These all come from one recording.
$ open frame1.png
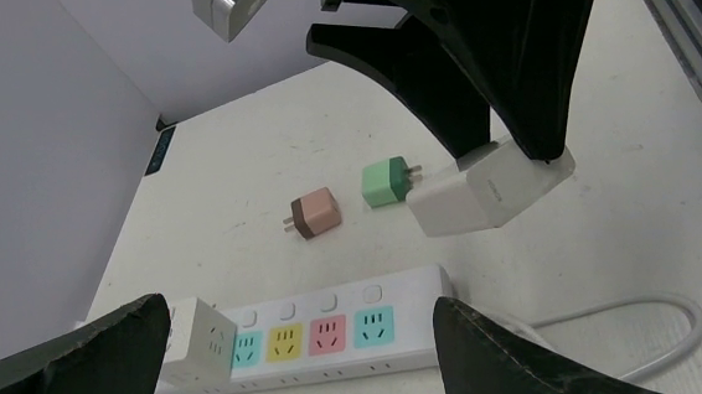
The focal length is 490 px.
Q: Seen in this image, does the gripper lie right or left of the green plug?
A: left
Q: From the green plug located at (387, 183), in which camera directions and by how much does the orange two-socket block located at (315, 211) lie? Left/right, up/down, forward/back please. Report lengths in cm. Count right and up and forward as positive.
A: -7.1, -2.5, +2.9
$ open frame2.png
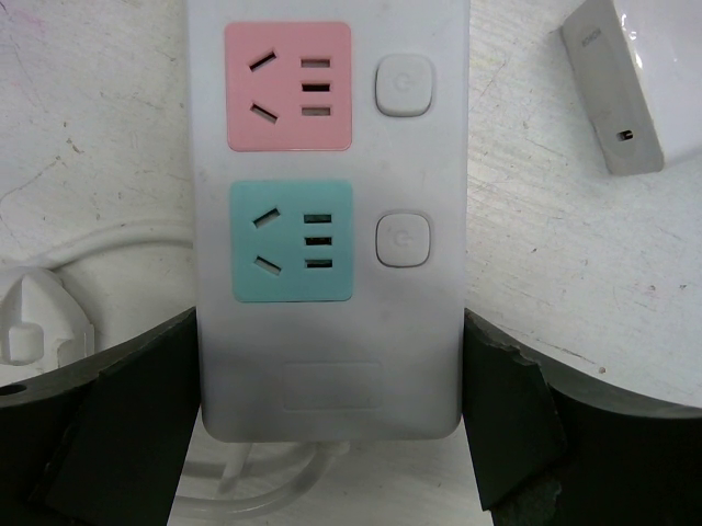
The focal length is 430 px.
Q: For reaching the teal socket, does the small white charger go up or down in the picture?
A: down
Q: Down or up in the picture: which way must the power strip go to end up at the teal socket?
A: down
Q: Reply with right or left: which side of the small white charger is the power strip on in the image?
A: left
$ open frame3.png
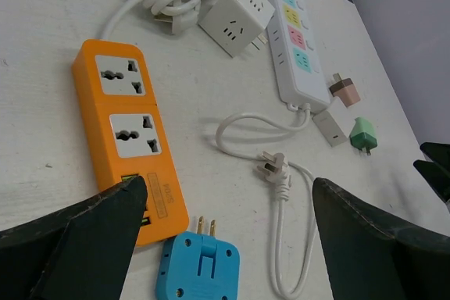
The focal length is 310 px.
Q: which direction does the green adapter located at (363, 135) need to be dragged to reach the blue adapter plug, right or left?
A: left
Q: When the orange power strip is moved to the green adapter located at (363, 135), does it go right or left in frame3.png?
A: right
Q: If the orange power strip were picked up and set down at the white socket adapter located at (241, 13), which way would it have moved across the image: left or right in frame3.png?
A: right
